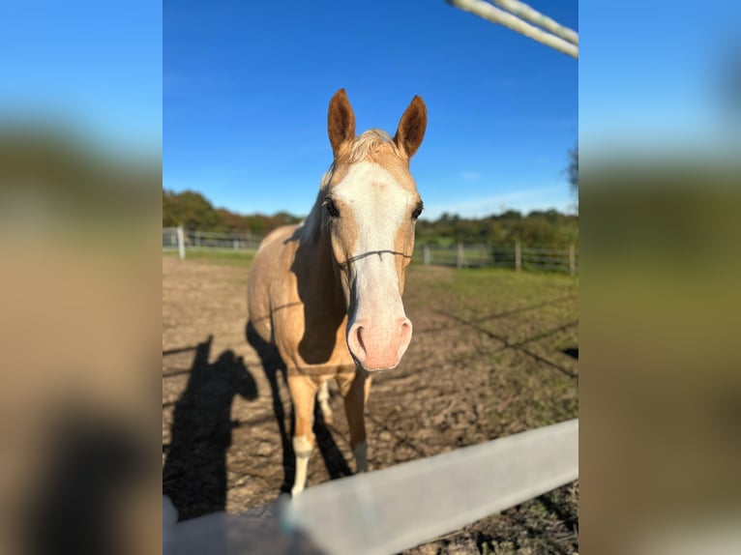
Does the horse seen at [343, 275] have a width larger than 0.5 metres? (yes/no)

yes

camera to the horse seen at [343, 275] distance pls

approx. 1.92 metres

